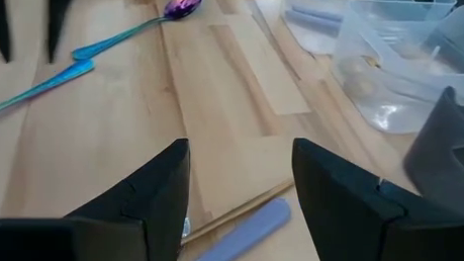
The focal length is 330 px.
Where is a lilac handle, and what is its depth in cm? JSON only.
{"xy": [272, 216], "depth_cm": 24.3}
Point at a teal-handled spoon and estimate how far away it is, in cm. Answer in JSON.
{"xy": [182, 5], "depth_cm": 43.8}
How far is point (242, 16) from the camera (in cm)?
47.6
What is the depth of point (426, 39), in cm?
43.8
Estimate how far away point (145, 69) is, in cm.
35.8
